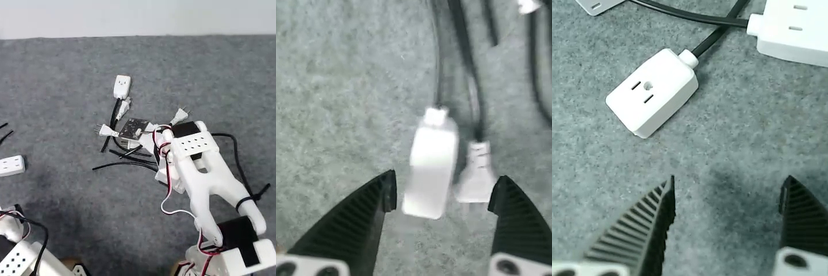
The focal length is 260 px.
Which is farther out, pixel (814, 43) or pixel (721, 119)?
pixel (721, 119)
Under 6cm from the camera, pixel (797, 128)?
no
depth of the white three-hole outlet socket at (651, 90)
15.0cm
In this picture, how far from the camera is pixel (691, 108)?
16.3cm
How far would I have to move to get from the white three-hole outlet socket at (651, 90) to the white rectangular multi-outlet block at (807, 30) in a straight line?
8.9cm
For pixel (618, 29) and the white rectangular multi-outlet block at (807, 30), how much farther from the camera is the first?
5.7cm
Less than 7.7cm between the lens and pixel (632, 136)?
no
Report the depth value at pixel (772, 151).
14.5cm
